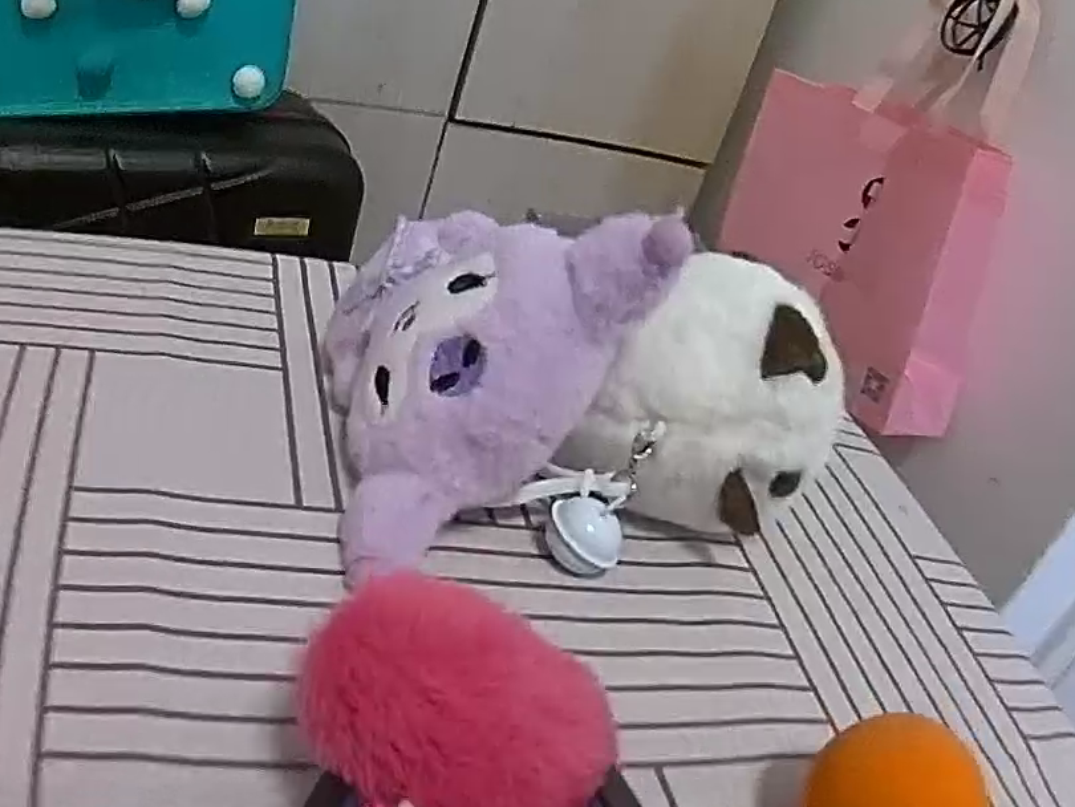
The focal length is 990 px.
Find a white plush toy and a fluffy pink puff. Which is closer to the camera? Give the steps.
White plush toy: pixel (739, 378), depth ≈ 23.0 cm
Fluffy pink puff: pixel (438, 701), depth ≈ 14.0 cm
Depths: 14.0 < 23.0
Closer to the camera: fluffy pink puff
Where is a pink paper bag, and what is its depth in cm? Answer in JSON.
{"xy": [858, 193], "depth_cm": 80.6}
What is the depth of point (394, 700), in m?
0.141
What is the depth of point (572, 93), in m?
1.002
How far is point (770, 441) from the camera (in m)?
0.238
